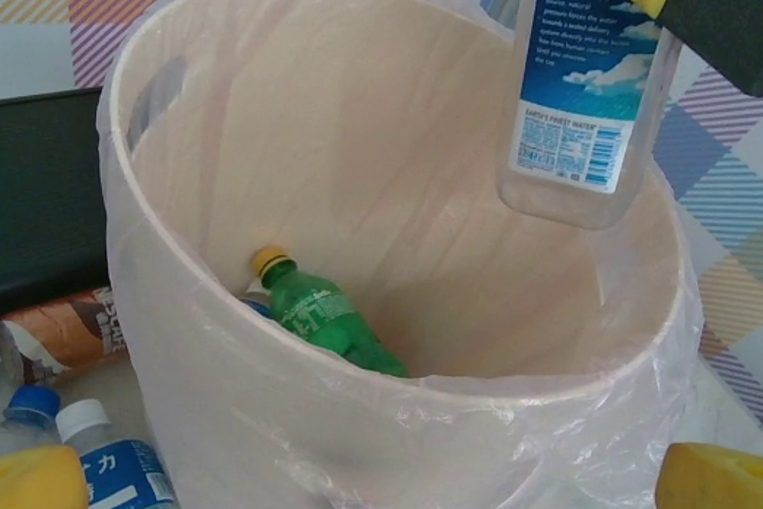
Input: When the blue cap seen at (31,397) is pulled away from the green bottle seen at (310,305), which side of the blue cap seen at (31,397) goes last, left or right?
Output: right
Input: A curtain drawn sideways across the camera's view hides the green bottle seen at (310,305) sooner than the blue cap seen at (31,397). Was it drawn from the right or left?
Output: right
